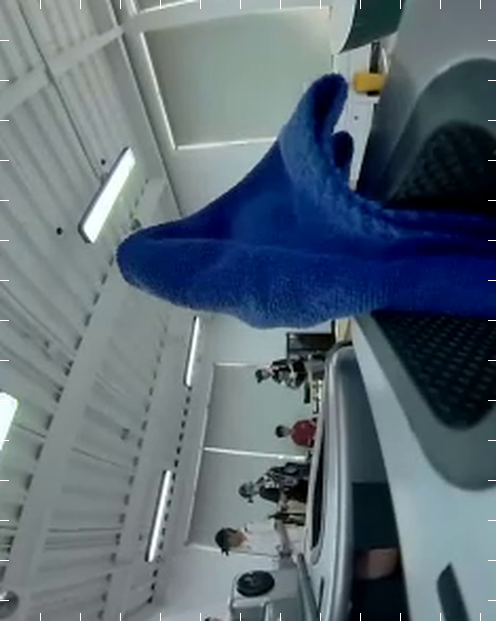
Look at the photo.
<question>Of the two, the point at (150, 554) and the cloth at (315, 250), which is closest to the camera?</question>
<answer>The cloth at (315, 250).</answer>
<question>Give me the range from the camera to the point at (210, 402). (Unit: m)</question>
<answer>5.05 m.</answer>
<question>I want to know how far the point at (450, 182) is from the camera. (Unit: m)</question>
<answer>0.08 m.</answer>
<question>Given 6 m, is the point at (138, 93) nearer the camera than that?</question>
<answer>Yes.</answer>
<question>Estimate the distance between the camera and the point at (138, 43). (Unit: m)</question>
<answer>2.68 m.</answer>
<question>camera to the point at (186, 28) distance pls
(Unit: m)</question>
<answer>2.64 m.</answer>
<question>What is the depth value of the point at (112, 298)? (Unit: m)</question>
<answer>2.82 m.</answer>
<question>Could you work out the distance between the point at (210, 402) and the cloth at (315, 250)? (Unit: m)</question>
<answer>5.21 m.</answer>
